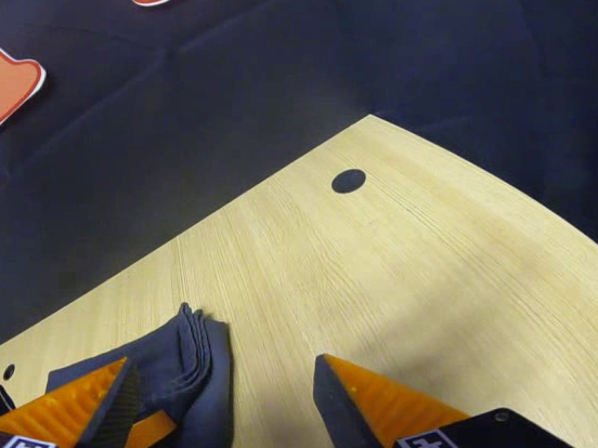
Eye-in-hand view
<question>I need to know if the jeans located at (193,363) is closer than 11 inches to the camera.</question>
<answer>no</answer>
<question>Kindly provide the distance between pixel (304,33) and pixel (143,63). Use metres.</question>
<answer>0.24 metres</answer>
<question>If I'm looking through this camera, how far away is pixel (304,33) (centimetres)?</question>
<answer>45 centimetres</answer>
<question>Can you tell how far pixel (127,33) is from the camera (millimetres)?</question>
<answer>348 millimetres</answer>
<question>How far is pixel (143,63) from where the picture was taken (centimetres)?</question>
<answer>39 centimetres</answer>
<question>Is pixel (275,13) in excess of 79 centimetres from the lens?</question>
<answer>no</answer>
